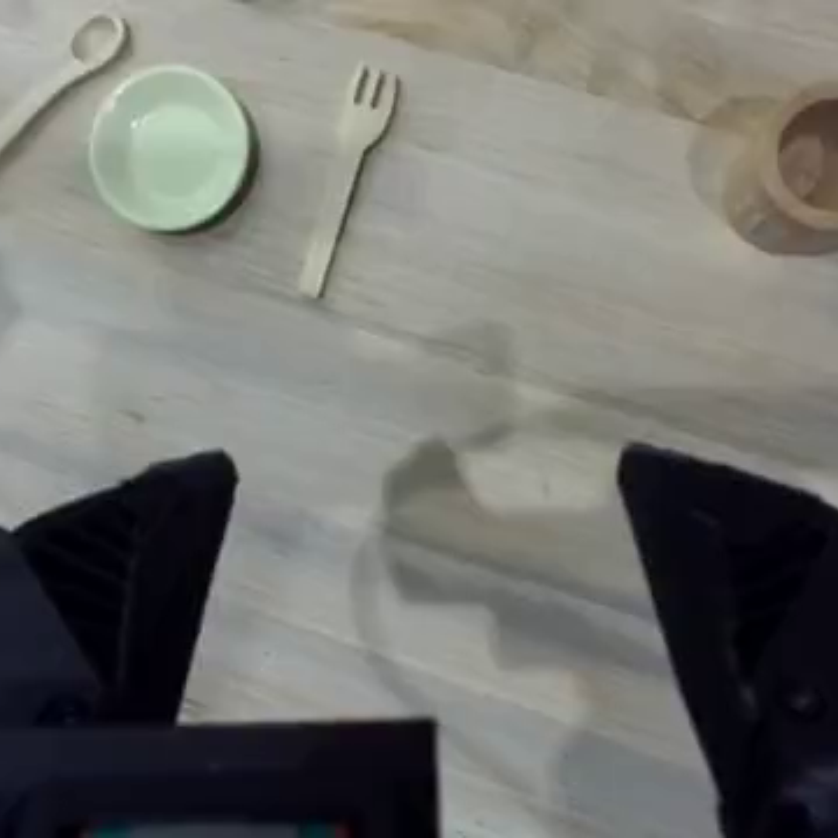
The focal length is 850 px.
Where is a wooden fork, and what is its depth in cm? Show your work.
Position in the image: (375, 84)
Endpoints: (314, 297), (379, 71)
Span in pixels = sqrt((379 - 314)^2 + (297 - 71)^2) = 235 px
Physical span ≈ 11.2 cm
Depth = focal length * physical span / span in pixels = 850 * 11.2 / 235 = 40.5 cm
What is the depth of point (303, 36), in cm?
41.1
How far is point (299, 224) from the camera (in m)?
0.412
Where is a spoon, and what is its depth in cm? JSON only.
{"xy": [96, 45], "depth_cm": 42.3}
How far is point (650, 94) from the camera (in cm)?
39.3
